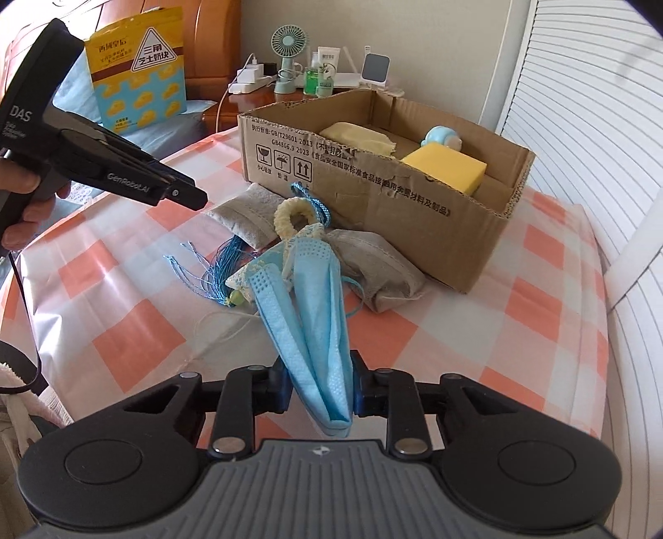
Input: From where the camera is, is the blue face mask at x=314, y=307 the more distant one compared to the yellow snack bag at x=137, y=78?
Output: No.
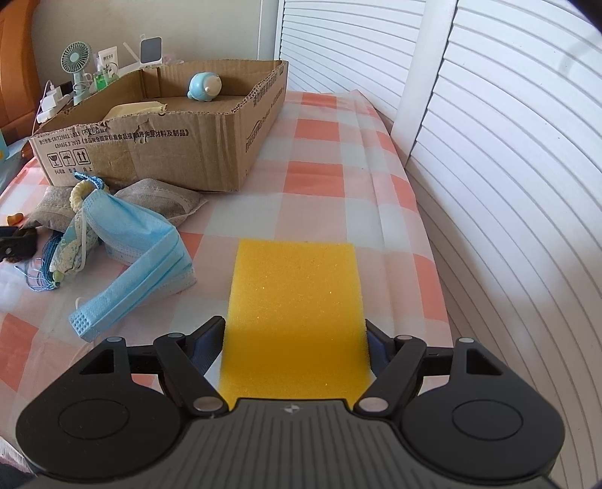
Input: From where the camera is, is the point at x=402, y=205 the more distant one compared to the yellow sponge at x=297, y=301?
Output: Yes.
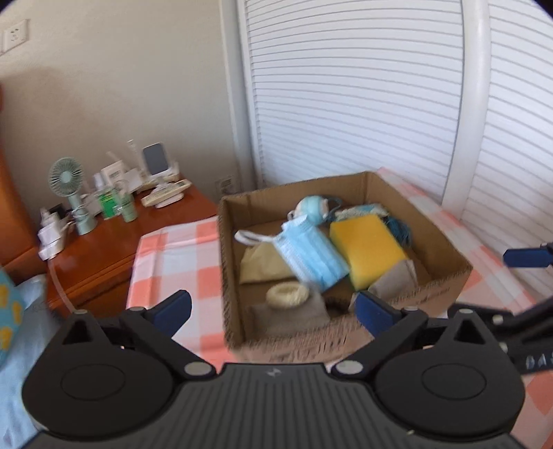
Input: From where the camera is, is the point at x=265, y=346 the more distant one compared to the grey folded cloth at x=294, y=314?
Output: No.
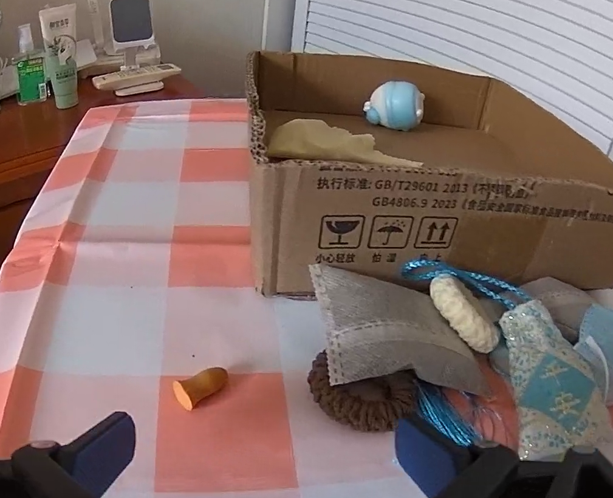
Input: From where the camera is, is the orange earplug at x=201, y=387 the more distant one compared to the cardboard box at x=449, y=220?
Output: No.
